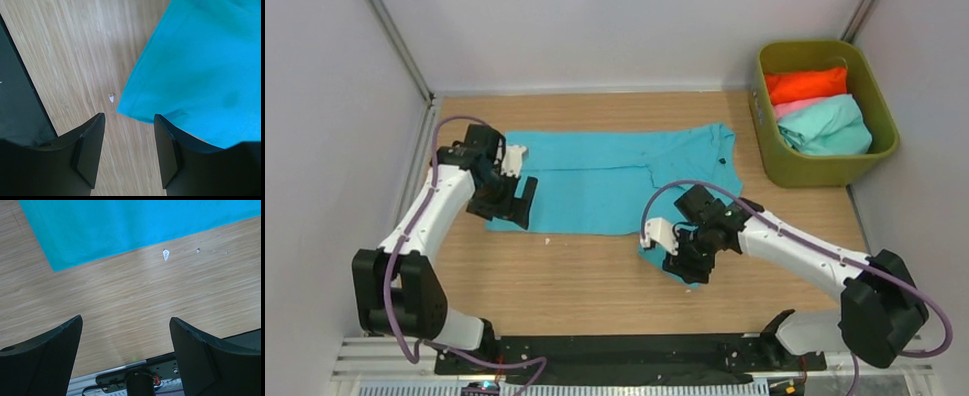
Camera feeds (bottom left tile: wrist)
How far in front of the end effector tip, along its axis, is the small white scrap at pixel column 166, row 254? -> Approximately 11.3 centimeters
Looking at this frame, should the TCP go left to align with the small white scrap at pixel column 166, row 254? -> No
